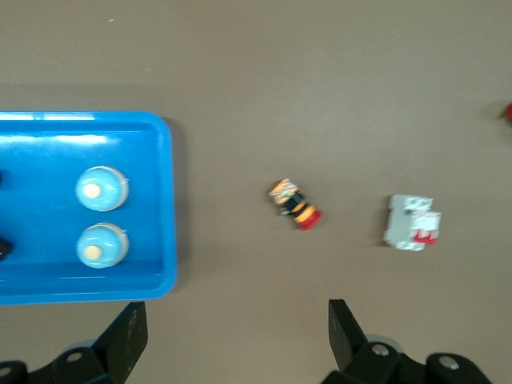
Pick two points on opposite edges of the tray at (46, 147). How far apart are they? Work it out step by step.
Physical span ≈ 26.1 cm
Opposite edges: (88, 112), (88, 300)
Apparent span = 300 - 112 = 188 px
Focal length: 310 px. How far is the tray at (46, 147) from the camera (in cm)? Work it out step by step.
Depth = focal length × physical span / apparent span = 310 × 26.1 / 188 = 43.0 cm
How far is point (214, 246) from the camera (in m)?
0.470
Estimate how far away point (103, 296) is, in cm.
43.6
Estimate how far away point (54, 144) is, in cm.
43.5
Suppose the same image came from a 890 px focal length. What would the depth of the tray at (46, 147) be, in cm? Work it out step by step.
Depth = focal length × physical span / apparent span = 890 × 26.1 / 188 = 123.6 cm
